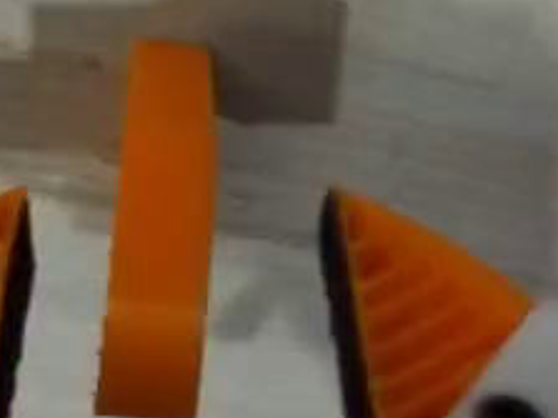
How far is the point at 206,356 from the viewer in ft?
0.924

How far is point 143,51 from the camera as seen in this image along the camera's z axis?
215 millimetres

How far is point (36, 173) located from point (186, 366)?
0.093 metres

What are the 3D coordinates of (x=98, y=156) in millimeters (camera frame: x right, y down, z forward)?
(-48, -14, 238)

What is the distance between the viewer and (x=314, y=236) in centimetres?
25.9

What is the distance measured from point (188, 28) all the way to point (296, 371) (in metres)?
0.119

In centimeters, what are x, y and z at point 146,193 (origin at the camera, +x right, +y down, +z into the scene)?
(-2.6, -0.3, 17.8)

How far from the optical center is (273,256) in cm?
26.2

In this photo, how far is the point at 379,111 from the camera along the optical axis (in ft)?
0.784

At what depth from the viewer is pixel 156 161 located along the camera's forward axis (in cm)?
18.2

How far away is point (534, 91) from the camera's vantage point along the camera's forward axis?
0.788 feet

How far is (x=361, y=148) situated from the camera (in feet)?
0.803

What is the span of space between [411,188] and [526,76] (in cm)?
4.1

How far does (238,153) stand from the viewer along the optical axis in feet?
0.795

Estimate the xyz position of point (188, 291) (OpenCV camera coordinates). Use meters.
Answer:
(-0.017, 0.015, 0.172)
